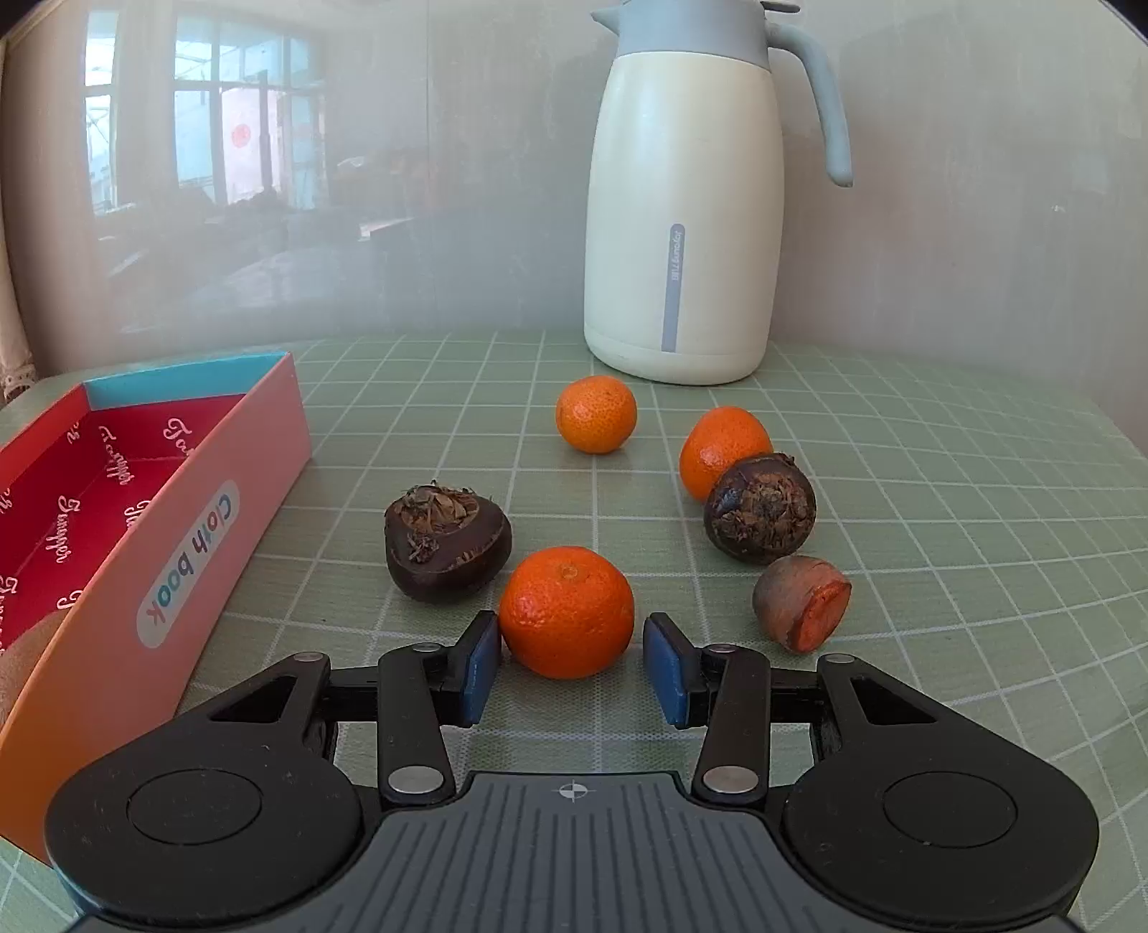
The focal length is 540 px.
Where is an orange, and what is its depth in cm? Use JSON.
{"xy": [567, 603], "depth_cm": 14.0}
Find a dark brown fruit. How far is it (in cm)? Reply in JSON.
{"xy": [448, 539], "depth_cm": 17.4}
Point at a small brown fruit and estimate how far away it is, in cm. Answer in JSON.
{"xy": [798, 594], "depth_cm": 15.1}
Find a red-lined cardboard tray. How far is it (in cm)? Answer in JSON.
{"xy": [141, 494], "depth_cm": 22.5}
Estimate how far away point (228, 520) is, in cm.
17.7
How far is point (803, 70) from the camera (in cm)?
30.0
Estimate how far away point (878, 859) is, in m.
0.042
